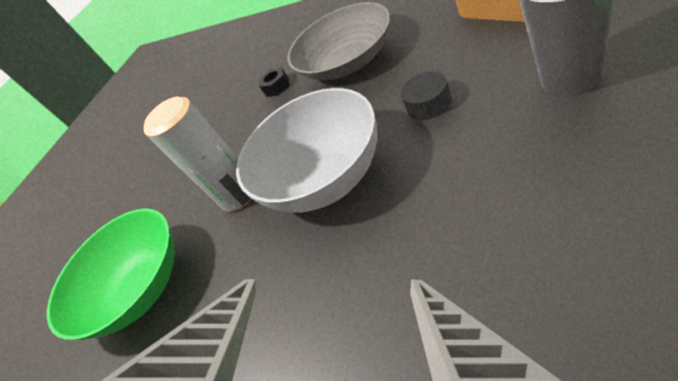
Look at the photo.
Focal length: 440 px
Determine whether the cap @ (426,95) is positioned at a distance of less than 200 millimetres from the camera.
no

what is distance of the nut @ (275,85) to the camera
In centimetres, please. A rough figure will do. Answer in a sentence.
The nut @ (275,85) is at a depth of 62 centimetres.

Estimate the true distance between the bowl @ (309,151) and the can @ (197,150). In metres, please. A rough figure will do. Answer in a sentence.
distance from the bowl @ (309,151) to the can @ (197,150) is roughly 0.13 metres

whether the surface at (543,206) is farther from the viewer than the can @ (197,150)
no

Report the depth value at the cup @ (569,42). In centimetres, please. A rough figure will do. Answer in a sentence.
The estimated depth of the cup @ (569,42) from the camera is 36 centimetres.

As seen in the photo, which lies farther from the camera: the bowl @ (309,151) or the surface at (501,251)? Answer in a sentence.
In this photo, of the bowl @ (309,151) and the surface at (501,251), the more distant one is the bowl @ (309,151).

